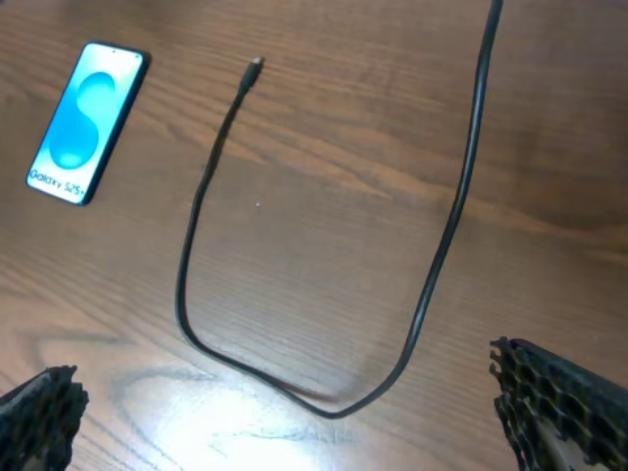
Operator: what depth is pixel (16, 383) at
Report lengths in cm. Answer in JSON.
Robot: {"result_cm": 35.1}
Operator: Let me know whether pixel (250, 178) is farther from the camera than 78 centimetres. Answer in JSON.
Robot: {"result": false}
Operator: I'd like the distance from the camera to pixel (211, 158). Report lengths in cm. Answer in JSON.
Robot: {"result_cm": 35.9}
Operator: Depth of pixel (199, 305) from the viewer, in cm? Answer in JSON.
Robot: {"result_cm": 34.1}
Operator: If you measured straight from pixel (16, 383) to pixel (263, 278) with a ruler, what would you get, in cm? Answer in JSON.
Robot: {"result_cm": 24.5}
